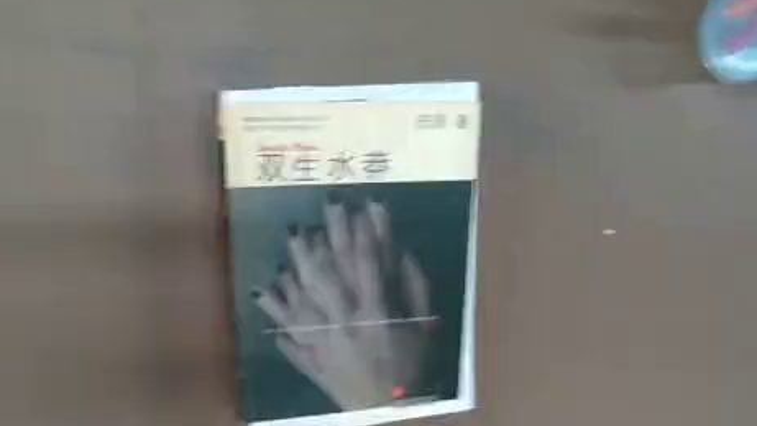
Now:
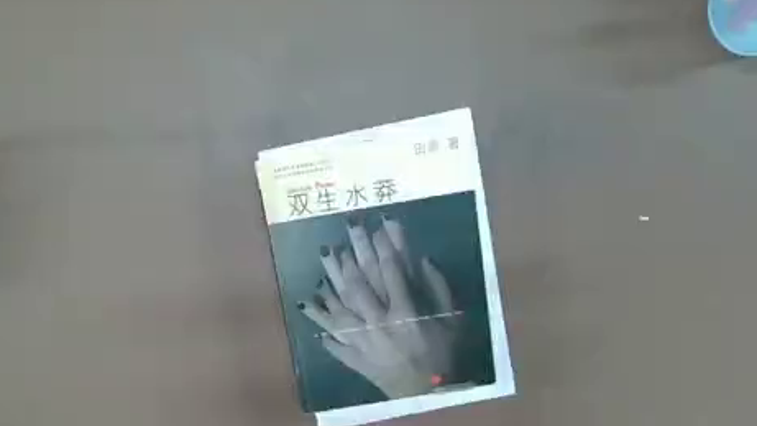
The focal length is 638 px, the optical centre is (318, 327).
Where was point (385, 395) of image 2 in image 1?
[337, 406]
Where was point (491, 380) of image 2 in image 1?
[454, 395]
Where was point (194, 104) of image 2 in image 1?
[137, 11]
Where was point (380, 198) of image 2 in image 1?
[368, 174]
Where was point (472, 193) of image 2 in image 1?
[470, 184]
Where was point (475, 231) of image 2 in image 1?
[465, 228]
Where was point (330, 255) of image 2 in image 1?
[300, 236]
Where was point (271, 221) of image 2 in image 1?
[233, 183]
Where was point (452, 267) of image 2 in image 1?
[435, 266]
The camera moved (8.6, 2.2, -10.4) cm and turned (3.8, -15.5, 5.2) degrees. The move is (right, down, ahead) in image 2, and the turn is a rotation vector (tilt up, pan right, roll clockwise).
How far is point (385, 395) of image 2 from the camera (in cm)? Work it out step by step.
Match in image 1: (337, 406)
Lens distortion: small
With the camera's turn undone = (337, 406) rotated by (-3.8, 15.5, -5.2) degrees = (526, 444)
Parallax in x = 526 − 385 = 141 px
Pixels from centre = 526 − 318 = 208 px
Depth = (focal length × move right − pixels from centre × move ahead) ÷ parallax = (638 × 8.6 − 208 × (-10.4)) ÷ 141 = (5486.8 − (-2163.2)) ÷ 141 = 7650 ÷ 141 = 54.3 cm
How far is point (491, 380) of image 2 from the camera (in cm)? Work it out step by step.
Match in image 1: (454, 395)
Lens distortion: small
With the camera's turn undone = (454, 395) rotated by (-3.8, 15.5, -5.2) degrees = (661, 425)
Parallax in x = 661 − 491 = 170 px
Pixels from centre = 661 − 318 = 343 px
Depth = (focal length × move right − pixels from centre × move ahead) ÷ parallax = (638 × 8.6 − 343 × (-10.4)) ÷ 170 = (5486.8 − (-3567.2)) ÷ 170 = 9054 ÷ 170 = 53.3 cm
